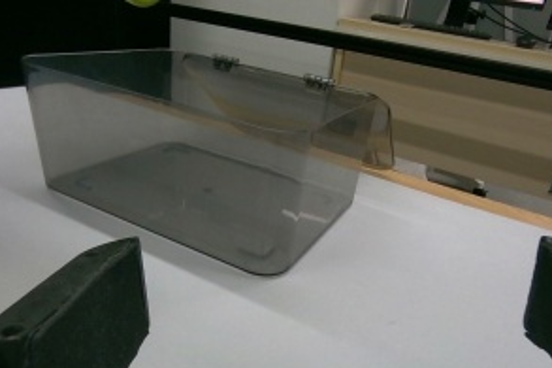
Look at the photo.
(1) With the gripper opened to 40 centimetres, will the box located at (x=193, y=180) fit between the fingers?
Solution: yes
